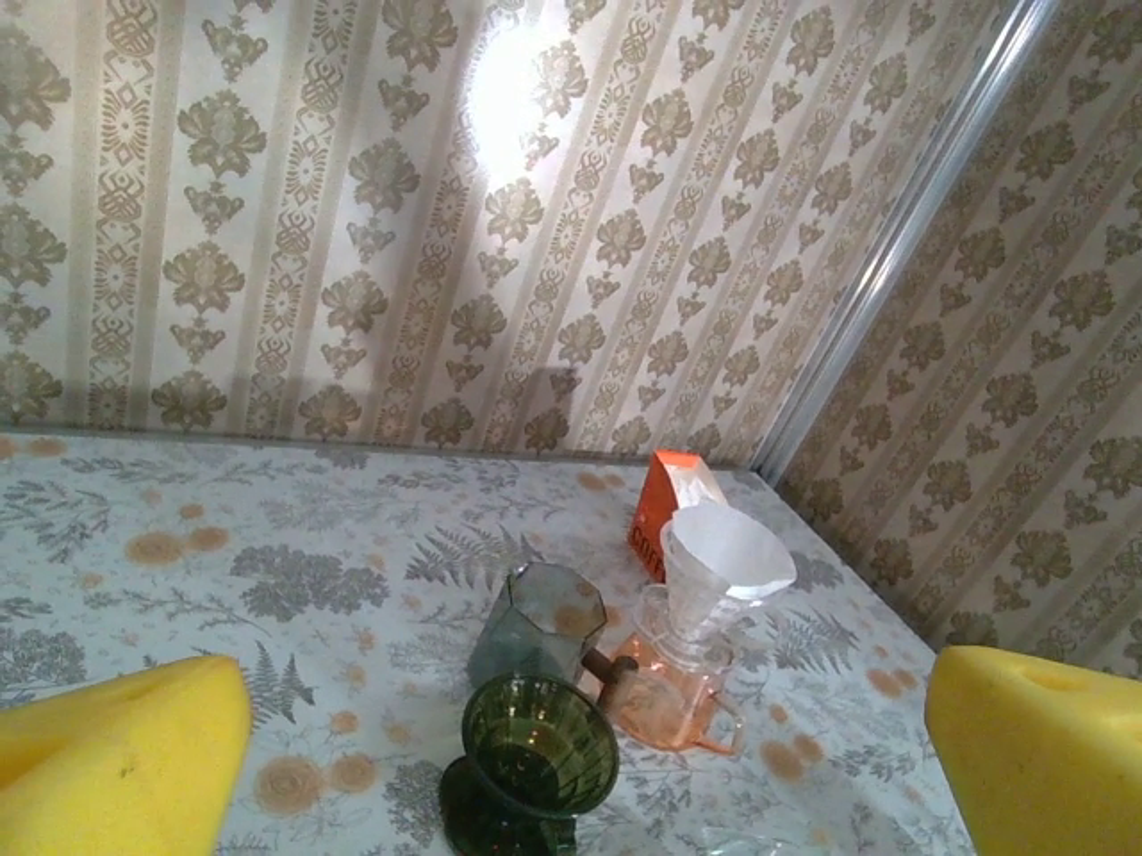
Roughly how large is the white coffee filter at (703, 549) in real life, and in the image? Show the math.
True span ≈ 9.0 cm
Endpoints: (679, 512), (744, 610)
Apparent span = √((744 − 679)² + (610 − 512)²) = 118 px
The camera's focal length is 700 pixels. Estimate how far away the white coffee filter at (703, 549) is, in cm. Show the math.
Distance = focal length × true span / apparent span = 700 × 9.0 / 118 = 53.4 cm
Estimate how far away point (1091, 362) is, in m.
0.784
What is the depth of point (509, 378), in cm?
86.5
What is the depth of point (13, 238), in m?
0.574
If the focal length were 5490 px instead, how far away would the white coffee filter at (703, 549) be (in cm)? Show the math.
Distance = focal length × true span / apparent span = 5490 × 9.0 / 118 = 418.7 cm
